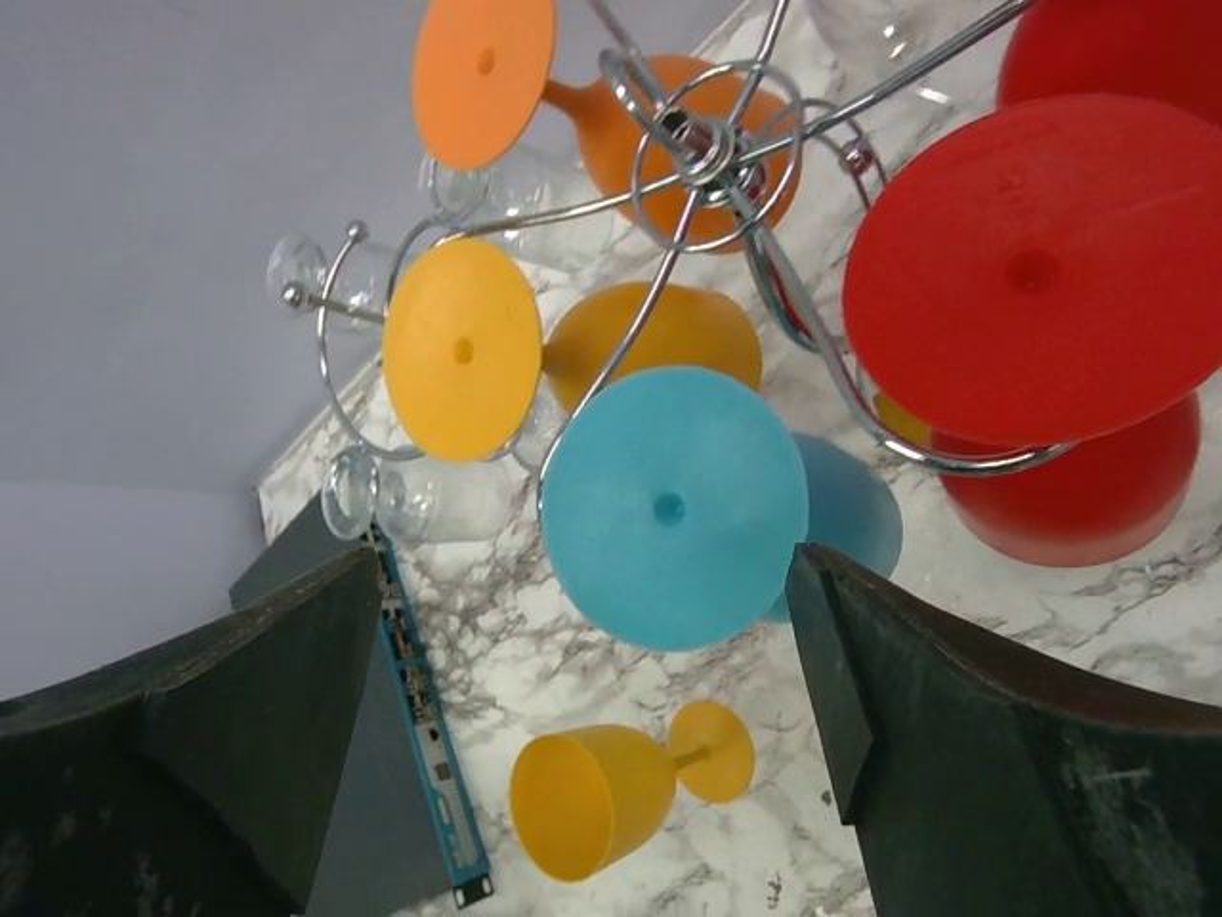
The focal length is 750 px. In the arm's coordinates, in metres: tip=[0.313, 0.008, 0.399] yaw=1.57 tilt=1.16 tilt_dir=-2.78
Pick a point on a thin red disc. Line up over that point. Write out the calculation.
Thin red disc: at (1033, 300)
Where the gripper would land: (728, 564)
Error right in the picture ≈ 0.076 m
Error up in the picture ≈ 0.049 m
Picture right, in the arm's axes = (cos(yaw), sin(yaw)) = (cos(1.57), sin(1.57)) = (0.001, 1.000)
Picture up, in the arm's axes = (-sin(yaw), cos(yaw)) = (-1.000, 0.001)
Move = error right * picture right + error up * picture up = 0.076 * (0.001, 1.000) + 0.049 * (-1.000, 0.001) = (-0.049, 0.076) m
Target = tip + move = (0.313, 0.008) + (-0.049, 0.076) = (0.264, 0.084) m
Length of the move = sqrt((-0.049)^2 + 0.076^2) = 0.090 m
Lined up already (within 0.02 m)? 0.090 >= 0.02, so no
